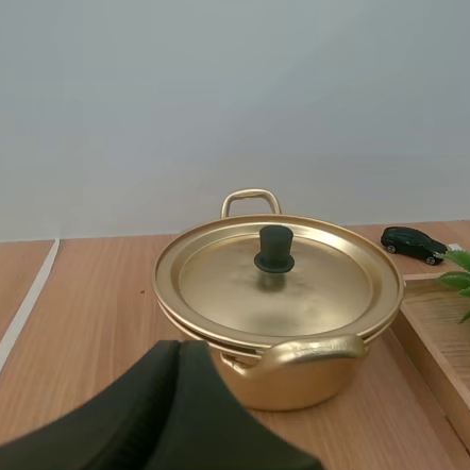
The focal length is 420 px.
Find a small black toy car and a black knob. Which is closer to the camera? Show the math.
Small black toy car: at (414, 242), depth ≈ 43.5 cm
Black knob: at (274, 249), depth ≈ 27.6 cm
Comparison: 27.6 < 43.5
Closer to the camera: black knob
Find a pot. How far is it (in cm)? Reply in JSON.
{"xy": [294, 385], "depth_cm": 24.7}
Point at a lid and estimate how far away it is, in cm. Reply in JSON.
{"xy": [332, 287], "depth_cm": 27.3}
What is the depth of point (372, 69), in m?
0.421
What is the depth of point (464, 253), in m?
0.327
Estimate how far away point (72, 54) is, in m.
0.392
